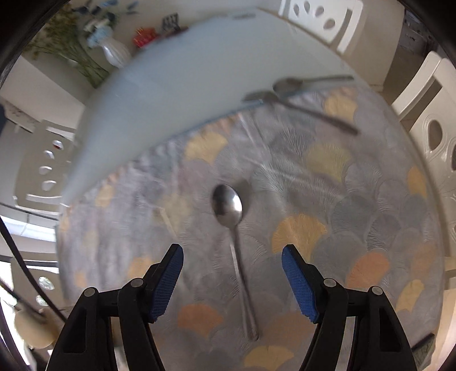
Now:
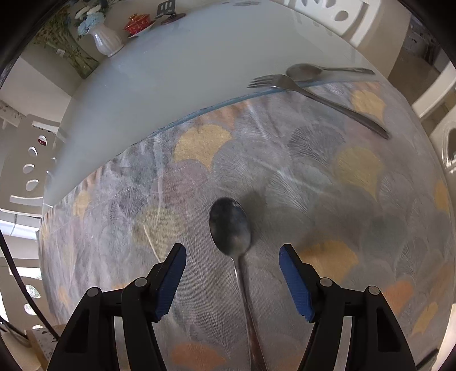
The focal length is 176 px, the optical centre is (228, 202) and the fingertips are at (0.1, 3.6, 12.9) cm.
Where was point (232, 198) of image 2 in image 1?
[228, 185]
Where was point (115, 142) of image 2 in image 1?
[130, 147]
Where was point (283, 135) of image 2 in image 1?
[265, 138]
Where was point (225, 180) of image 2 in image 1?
[223, 172]
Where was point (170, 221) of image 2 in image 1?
[183, 203]
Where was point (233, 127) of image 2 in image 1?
[229, 134]
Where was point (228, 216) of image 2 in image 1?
[225, 197]
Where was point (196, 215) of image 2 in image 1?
[202, 198]
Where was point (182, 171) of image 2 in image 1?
[192, 168]
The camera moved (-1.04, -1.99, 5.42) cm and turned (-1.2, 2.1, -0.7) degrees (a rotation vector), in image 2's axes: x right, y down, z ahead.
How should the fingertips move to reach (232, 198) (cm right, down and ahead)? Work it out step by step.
Match in image 1: (228, 185)
Lens distortion: small
With the camera's turn undone = (228, 185) rotated by (1.2, -2.1, 0.7) degrees = (222, 181)
Disparity in y = 181 - 198 = -17 px
Pixels from centre = 181 - 202 = -21 px
Depth = (focal length * move down - pixels from centre * move ahead) / disparity = (176 * (-1.99) - (-21) * 5.42) / (-17) = (-350.24 - (-113.82)) / (-17) = -236.42 / (-17) = 13.9 cm
Right of the camera = (x - centre x) * depth / focal length = (232 - 228) * 13.9 / 176 = 0.3 cm
Down from the camera = (y - centre y) * depth / focal length = (198 - 202) * 13.9 / 176 = -0.3 cm
Offset = (right, down, depth) - fingertips = (0.3, -0.3, 13.9) - (0.1, 3.6, 12.9) = (0.2, -3.9, 1.0) cm
Is that point where the fingertips would close? no
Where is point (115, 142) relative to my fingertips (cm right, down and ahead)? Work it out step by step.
Match in image 1: (130, 147)
Lens distortion: too large to triangulate
Depth by eye ≈ 20.1 cm
Right of the camera ≈ -16.0 cm
Down from the camera ≈ -8.4 cm
Offset = (right, down, depth) - fingertips = (-16.0, -8.4, 20.1) - (0.1, 3.6, 12.9) = (-16.1, -12.0, 7.2) cm
Is that point where the fingertips would close? no
